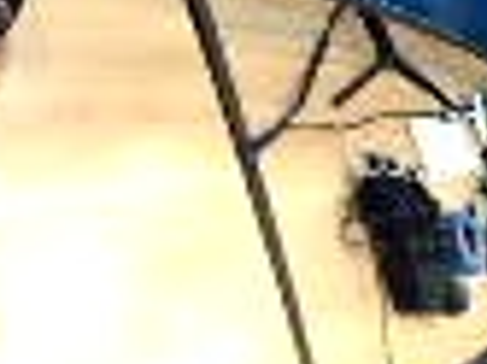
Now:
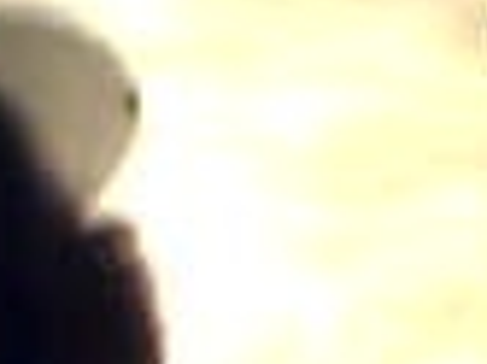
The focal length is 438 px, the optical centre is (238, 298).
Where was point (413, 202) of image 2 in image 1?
[120, 69]
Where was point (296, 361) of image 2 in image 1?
[59, 124]
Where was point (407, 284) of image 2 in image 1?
[119, 101]
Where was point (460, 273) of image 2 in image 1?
[154, 100]
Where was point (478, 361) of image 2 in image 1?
[175, 142]
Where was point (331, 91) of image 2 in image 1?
[73, 27]
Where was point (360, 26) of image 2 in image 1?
[90, 2]
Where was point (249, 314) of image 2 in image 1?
[35, 103]
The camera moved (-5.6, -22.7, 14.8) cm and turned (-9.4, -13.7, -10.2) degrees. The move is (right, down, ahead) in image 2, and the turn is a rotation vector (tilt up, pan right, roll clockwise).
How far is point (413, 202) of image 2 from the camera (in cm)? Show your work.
Same point in image 1: (120, 69)
Lens distortion: too large to triangulate
Estimated depth: about 17.9 cm
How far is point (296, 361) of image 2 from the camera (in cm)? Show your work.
Same point in image 1: (59, 124)
Lens distortion: too large to triangulate
Estimated depth: about 16.1 cm
